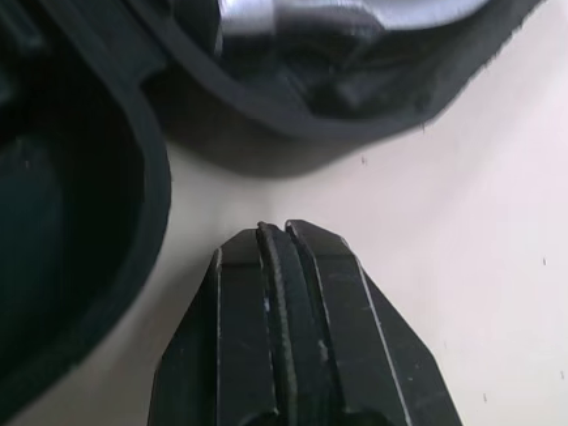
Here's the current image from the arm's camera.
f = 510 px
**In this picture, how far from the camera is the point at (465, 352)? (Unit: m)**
0.129 m

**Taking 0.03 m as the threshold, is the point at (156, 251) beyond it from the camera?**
yes

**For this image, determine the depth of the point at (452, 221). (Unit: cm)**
13.9 cm

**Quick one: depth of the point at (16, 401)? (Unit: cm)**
6.9 cm

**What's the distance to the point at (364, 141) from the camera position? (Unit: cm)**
10.3 cm

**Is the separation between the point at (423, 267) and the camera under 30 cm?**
yes

